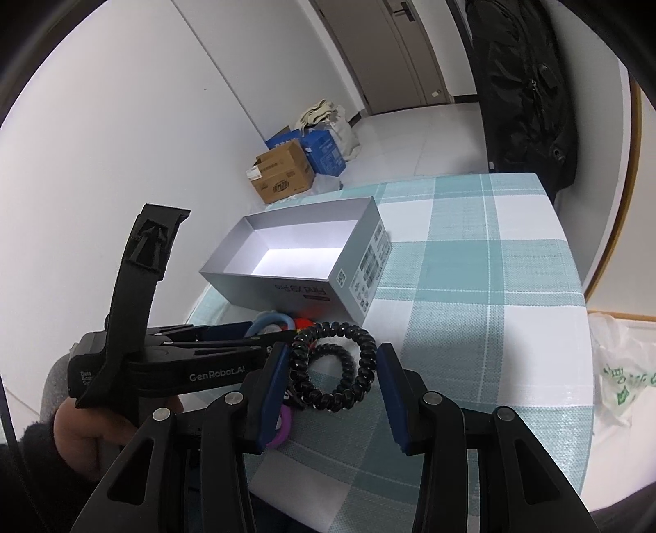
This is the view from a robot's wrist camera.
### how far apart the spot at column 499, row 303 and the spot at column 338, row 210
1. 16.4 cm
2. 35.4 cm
1

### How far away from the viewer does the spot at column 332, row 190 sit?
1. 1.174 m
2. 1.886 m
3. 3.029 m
1

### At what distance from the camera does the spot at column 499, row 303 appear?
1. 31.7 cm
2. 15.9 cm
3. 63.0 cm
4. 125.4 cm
2

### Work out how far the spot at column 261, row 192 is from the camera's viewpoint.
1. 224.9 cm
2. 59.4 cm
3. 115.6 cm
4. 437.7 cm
3

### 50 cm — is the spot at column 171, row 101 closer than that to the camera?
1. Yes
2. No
2

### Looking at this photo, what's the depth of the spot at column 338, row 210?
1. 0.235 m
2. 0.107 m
1

